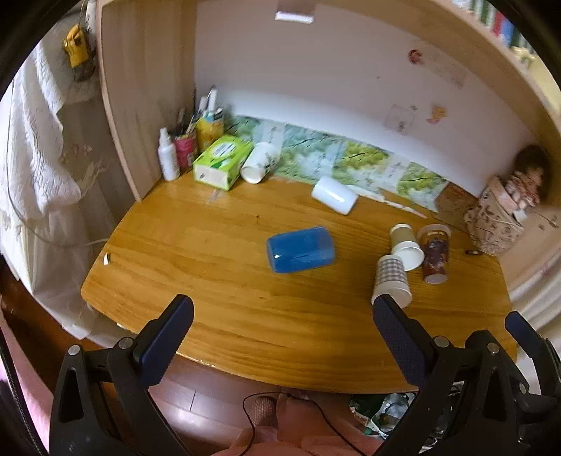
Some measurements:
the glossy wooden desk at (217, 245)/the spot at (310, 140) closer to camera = glossy wooden desk at (217, 245)
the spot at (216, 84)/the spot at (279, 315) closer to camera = spot at (279, 315)
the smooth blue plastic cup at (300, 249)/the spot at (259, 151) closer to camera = smooth blue plastic cup at (300, 249)
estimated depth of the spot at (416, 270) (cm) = 40.2
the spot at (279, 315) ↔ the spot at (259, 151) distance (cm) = 35.4
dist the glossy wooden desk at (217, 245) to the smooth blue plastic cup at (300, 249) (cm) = 15.0
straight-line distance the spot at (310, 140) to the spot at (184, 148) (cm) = 32.2
